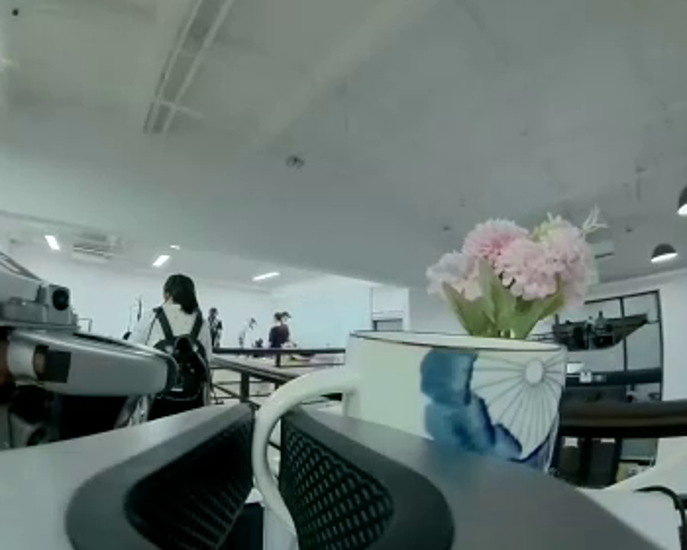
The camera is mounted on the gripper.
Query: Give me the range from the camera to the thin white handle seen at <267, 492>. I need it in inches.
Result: It's roughly 3.9 inches from the lens.
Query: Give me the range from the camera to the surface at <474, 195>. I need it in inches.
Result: It's roughly 186.1 inches from the lens.
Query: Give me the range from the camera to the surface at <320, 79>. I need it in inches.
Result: It's roughly 99.8 inches from the lens.
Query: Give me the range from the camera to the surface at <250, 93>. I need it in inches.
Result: It's roughly 100.9 inches from the lens.
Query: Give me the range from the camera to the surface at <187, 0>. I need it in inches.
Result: It's roughly 53.1 inches from the lens.
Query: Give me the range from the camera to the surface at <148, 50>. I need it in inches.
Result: It's roughly 66.9 inches from the lens.
